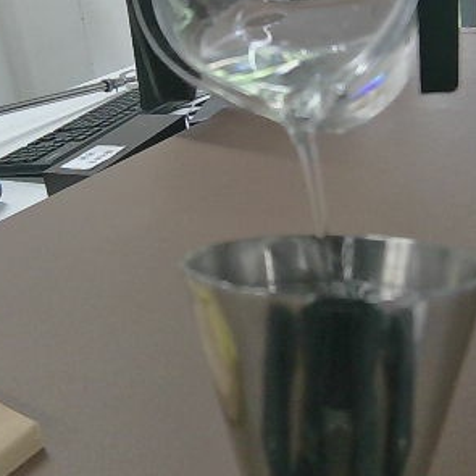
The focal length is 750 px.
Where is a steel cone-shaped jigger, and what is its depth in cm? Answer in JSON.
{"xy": [334, 336], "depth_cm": 9.5}
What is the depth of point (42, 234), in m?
0.69
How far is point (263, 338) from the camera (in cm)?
9.5
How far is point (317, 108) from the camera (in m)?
0.14
